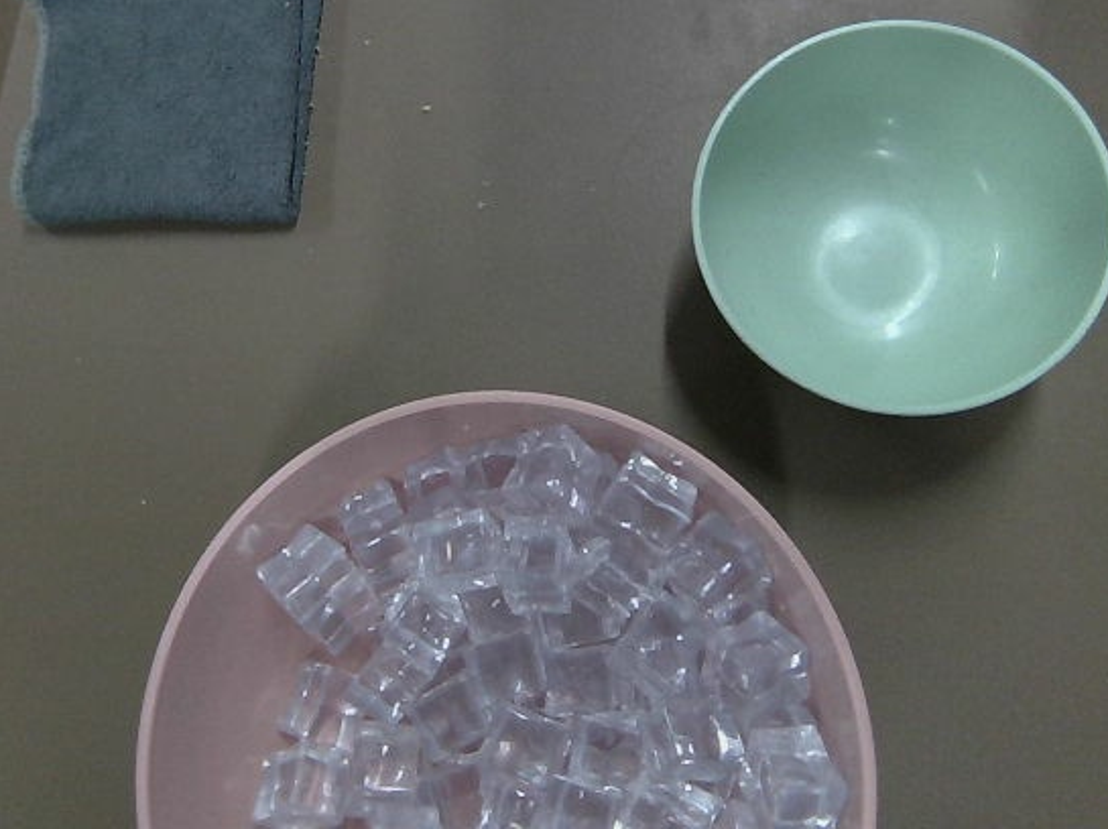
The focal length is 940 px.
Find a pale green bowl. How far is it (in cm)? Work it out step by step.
Position in the image: (905, 200)
Edge pixels: (907, 21), (907, 413)
Size in the image = 413 - 21 = 392 px
Real size ≈ 13.5 cm
Depth = focal length · real size / size in the image = 940 · 13.5 / 392 = 32.4 cm
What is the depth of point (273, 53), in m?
0.402
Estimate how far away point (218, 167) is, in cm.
39.4
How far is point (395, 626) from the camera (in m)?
0.305
